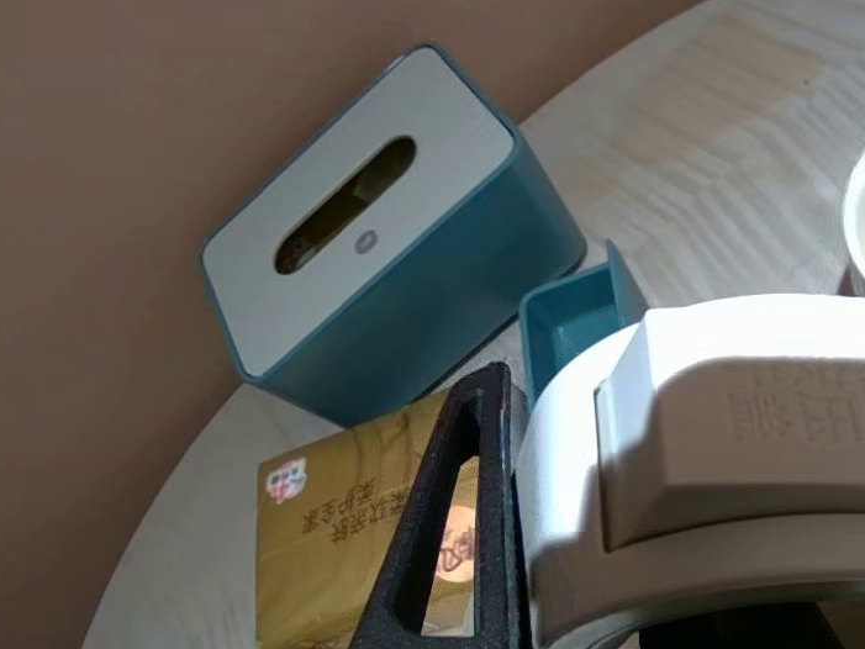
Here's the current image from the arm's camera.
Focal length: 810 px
Input: Find the distance between the teal tissue box at (381, 254) and the camera. Report lengths in centimetres. Round it.
Output: 36
Input: Tell me how wide the teal tissue box at (381, 254) is. Report lengths in centimetres. Round it.
Output: 17
